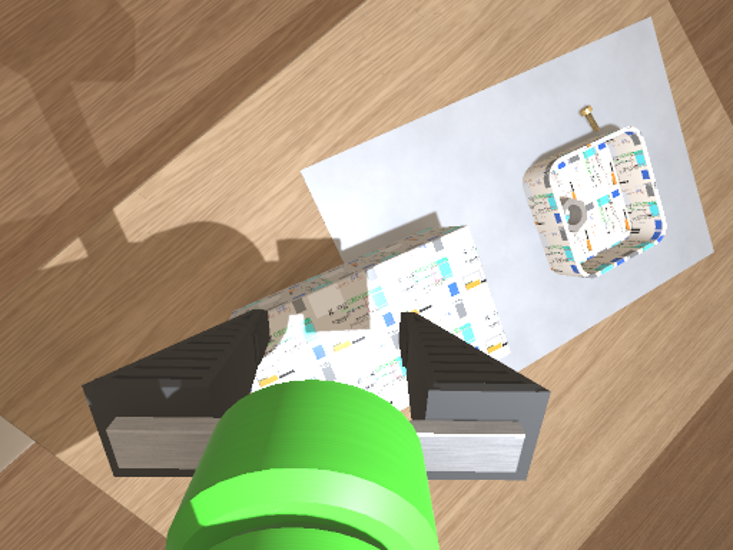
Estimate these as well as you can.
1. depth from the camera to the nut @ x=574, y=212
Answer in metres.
0.407 m
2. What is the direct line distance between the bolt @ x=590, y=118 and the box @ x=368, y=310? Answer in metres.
0.323 m
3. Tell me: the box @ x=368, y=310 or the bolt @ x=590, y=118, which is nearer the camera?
the box
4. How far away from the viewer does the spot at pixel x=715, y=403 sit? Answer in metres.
1.381 m
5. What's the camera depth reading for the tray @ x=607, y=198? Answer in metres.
0.425 m
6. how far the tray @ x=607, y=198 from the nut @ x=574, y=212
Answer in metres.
0.053 m
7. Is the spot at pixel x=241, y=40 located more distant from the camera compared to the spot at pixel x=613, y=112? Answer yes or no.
yes
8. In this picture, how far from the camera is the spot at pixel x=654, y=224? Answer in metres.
0.408 m
